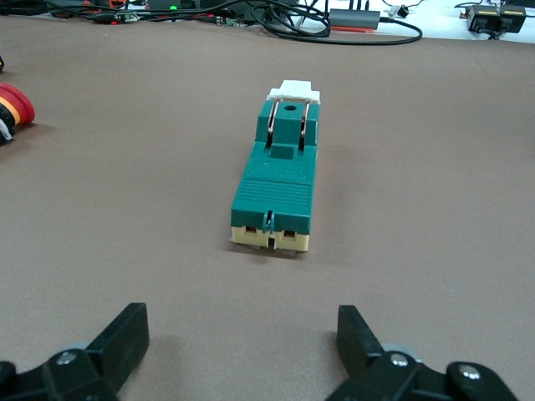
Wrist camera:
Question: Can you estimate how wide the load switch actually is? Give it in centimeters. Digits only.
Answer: 4.3

